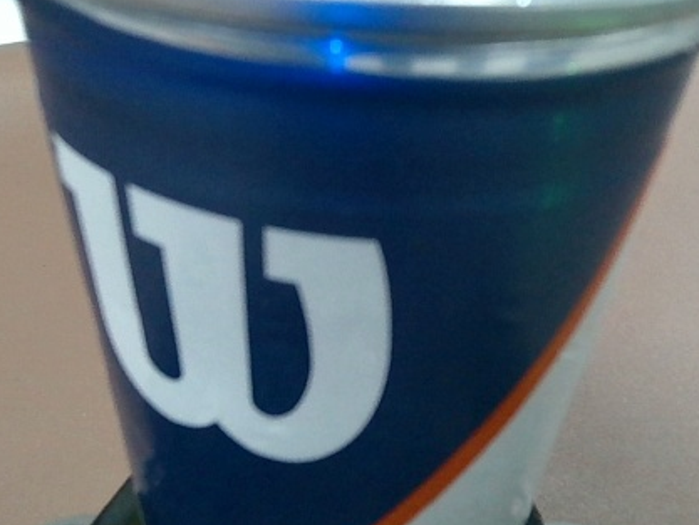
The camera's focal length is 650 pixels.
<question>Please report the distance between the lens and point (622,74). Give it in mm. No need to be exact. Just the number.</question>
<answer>65</answer>
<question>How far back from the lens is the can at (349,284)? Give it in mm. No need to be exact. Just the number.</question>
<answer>68</answer>
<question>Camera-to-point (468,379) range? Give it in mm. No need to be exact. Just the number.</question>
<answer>77</answer>
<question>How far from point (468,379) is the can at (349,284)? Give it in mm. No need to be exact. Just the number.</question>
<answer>20</answer>
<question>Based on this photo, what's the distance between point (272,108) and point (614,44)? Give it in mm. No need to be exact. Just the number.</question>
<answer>34</answer>
